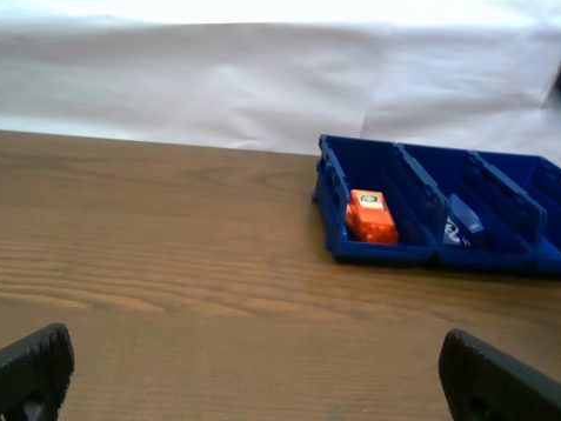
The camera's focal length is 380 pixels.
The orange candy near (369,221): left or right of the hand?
Right.
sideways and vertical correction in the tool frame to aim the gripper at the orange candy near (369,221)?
106 millimeters right, 109 millimeters down.
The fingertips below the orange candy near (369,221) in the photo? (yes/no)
Yes.
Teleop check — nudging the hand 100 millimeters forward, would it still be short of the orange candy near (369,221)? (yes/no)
Yes.
